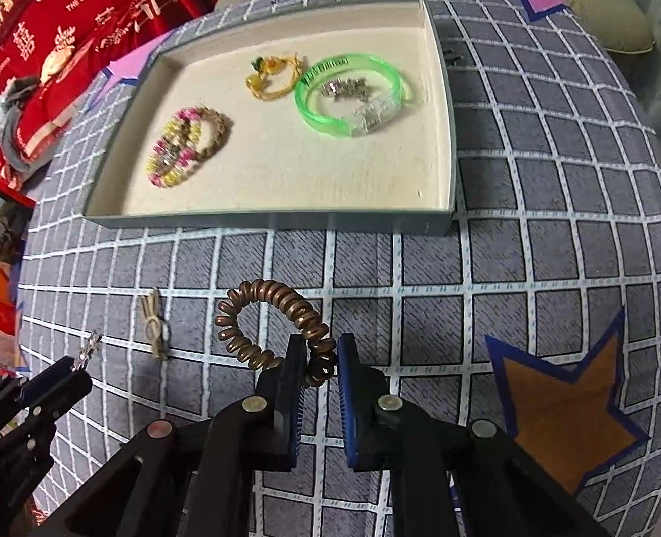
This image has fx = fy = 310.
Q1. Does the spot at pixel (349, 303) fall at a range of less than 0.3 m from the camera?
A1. yes

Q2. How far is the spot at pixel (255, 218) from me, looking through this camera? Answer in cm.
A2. Approximately 17.3 cm.

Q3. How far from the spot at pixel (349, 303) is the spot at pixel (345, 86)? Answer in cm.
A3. Approximately 15.3 cm.

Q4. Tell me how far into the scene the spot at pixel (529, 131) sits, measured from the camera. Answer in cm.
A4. 16.9 cm, roughly.

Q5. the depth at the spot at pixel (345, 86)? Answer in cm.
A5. Roughly 19.6 cm.

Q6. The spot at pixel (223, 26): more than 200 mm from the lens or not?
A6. yes

